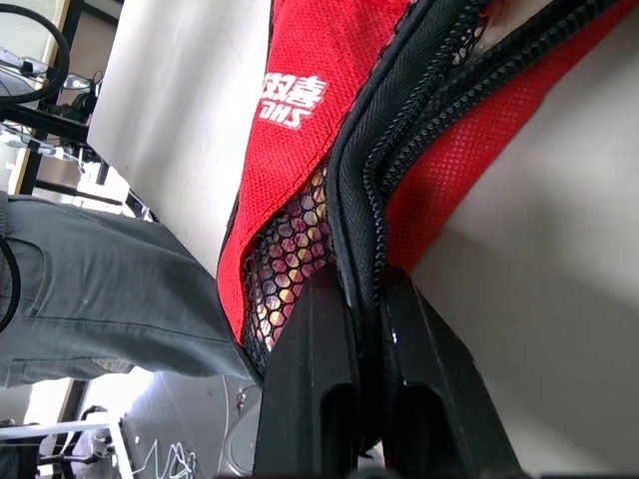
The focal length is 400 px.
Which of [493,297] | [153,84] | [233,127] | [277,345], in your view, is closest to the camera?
[277,345]

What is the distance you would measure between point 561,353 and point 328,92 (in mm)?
84

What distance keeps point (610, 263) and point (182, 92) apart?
0.28m

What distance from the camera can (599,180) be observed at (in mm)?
79

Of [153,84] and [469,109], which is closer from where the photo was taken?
[469,109]

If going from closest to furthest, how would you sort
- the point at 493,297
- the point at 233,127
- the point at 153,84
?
the point at 493,297
the point at 233,127
the point at 153,84

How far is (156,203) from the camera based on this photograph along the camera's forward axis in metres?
0.30

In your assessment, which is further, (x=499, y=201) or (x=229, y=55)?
(x=229, y=55)

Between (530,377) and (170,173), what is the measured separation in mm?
261

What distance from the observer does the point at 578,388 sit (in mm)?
79

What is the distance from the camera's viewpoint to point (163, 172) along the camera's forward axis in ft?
0.97

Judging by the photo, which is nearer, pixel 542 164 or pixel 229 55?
pixel 542 164

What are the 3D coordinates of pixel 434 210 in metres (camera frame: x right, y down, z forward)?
(0.030, -0.007, 0.099)

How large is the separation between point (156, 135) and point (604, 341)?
323 millimetres

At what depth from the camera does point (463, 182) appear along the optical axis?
0.307ft

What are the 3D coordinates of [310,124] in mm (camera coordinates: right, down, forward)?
(-1, -32, 108)

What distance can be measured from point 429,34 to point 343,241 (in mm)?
49

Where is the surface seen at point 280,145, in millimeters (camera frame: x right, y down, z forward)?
(-10, -27, 114)

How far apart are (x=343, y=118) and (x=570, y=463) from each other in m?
0.09

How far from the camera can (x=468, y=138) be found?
0.09m

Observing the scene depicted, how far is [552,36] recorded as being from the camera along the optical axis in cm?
7.8

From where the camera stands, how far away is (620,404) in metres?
0.07

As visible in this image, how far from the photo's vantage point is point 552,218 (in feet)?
0.28
